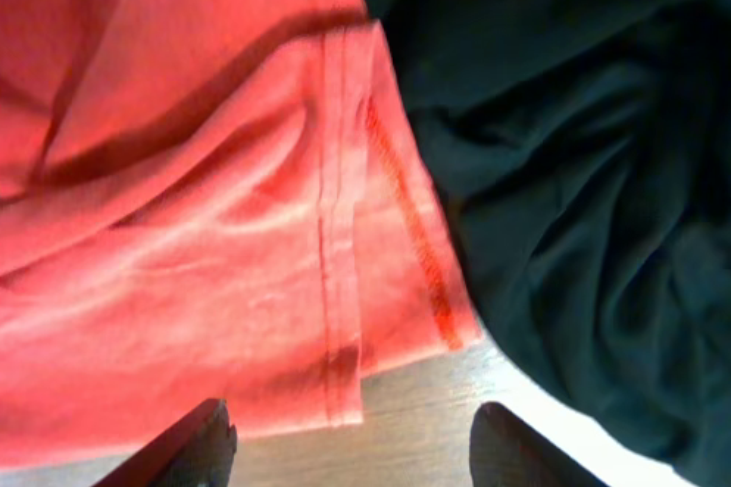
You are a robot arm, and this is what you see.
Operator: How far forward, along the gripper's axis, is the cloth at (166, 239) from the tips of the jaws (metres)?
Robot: approximately 0.098 metres
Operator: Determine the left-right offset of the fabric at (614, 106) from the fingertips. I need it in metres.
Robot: right by 0.089 metres
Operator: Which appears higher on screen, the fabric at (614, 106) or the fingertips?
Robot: the fabric at (614, 106)
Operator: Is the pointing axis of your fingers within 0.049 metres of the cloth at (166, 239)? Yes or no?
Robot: no
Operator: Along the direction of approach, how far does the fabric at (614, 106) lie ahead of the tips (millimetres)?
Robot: approximately 95 millimetres
